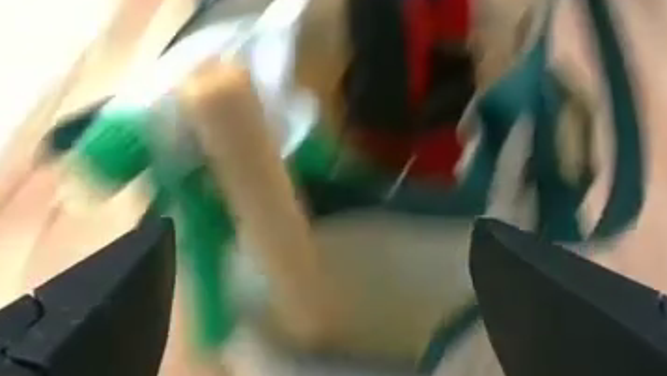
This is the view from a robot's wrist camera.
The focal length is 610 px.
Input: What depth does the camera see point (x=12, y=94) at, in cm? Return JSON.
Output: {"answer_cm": 43.5}
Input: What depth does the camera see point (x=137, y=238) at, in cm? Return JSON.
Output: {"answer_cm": 9.5}
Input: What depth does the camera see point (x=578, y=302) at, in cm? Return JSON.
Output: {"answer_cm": 8.0}
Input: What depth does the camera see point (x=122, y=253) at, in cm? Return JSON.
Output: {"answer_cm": 8.8}
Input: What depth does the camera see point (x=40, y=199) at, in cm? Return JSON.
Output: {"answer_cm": 36.0}
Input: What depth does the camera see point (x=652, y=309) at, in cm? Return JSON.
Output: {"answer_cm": 7.7}
